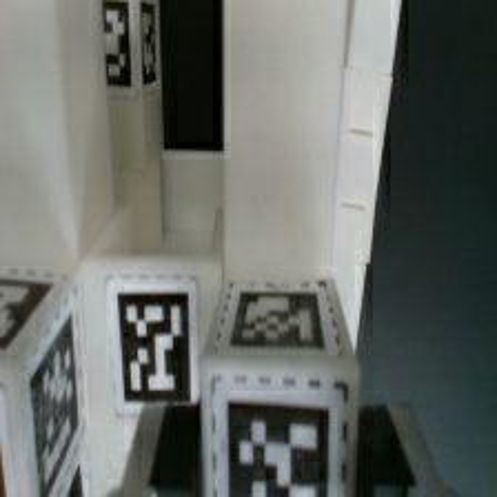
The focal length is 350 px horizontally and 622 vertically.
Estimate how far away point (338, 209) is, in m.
0.167
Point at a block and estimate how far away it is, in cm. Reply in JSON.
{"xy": [280, 371], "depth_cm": 6.6}
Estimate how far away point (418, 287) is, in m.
0.208
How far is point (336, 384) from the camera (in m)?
0.066
